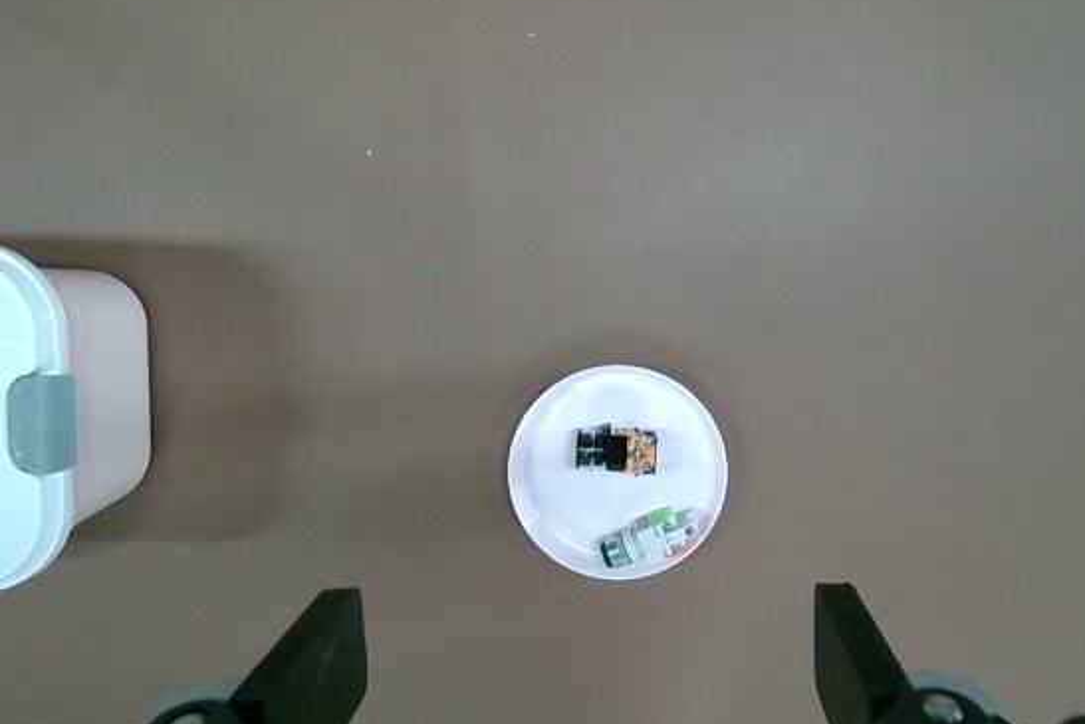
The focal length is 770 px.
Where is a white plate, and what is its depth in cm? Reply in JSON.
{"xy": [566, 506], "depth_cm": 66.0}
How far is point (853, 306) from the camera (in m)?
0.651
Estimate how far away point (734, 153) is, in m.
0.641
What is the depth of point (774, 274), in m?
0.649
